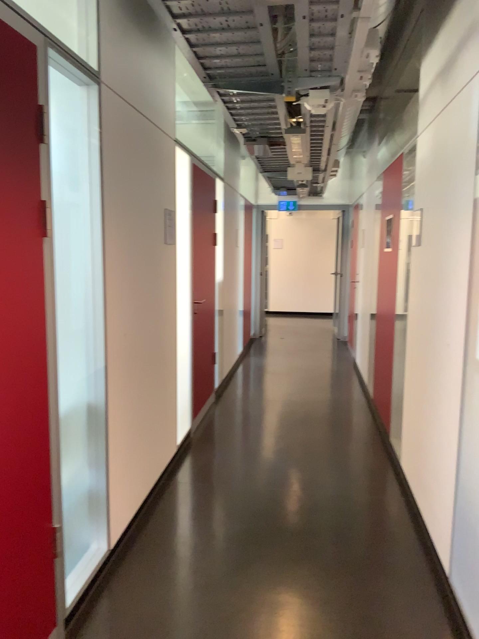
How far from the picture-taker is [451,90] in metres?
2.37

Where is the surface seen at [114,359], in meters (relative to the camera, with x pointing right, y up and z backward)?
(-0.58, -0.19, -2.47)

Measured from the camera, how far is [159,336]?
10.8ft

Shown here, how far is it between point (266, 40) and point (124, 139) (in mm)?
780

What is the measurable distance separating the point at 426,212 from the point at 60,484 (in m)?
2.18

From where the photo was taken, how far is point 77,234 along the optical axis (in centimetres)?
226

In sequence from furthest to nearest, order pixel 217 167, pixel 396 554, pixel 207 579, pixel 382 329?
1. pixel 217 167
2. pixel 382 329
3. pixel 396 554
4. pixel 207 579

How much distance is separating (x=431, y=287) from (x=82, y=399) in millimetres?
1741

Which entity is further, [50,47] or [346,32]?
[346,32]

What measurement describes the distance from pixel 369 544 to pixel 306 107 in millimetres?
2376

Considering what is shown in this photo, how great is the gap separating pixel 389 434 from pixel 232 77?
8.62ft

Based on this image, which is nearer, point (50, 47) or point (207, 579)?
point (50, 47)

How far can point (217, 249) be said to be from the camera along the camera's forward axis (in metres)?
4.97

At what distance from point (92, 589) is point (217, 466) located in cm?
138

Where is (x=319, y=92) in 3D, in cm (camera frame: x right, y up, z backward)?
(42, 121, -286)

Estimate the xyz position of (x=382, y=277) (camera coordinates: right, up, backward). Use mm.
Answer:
(1120, 321, -4227)

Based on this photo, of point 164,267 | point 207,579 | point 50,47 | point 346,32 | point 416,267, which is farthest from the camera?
point 164,267

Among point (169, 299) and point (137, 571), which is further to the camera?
point (169, 299)

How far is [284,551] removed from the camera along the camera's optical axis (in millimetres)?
2590

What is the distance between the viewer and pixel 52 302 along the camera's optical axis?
5.98ft

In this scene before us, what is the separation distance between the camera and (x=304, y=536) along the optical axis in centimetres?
272

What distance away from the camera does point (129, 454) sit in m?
2.70

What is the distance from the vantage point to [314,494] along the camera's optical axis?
319 cm
